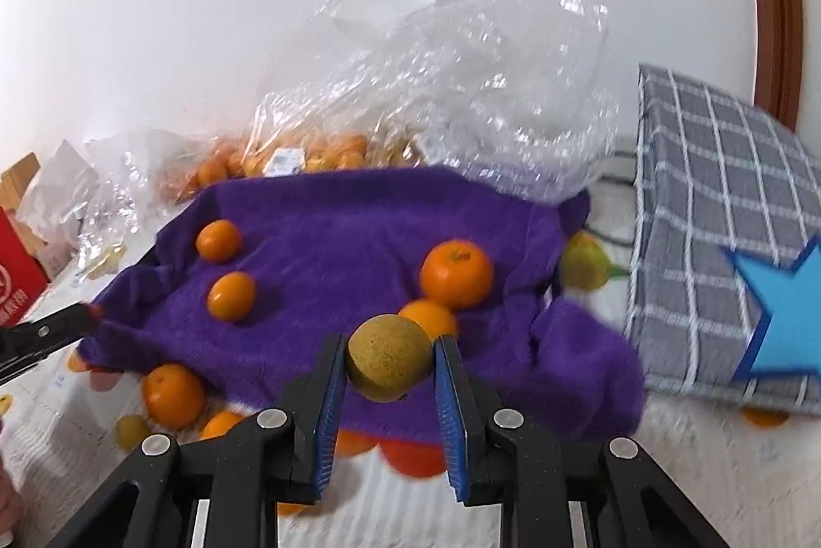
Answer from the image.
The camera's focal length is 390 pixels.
Width of the yellowish-brown fruit near (x=390, y=359) please. Give it in meters. -> Approx. 0.027 m.
Compare the purple towel with the yellowish-brown fruit near (x=390, y=359): which one is closer to the camera? -> The yellowish-brown fruit.
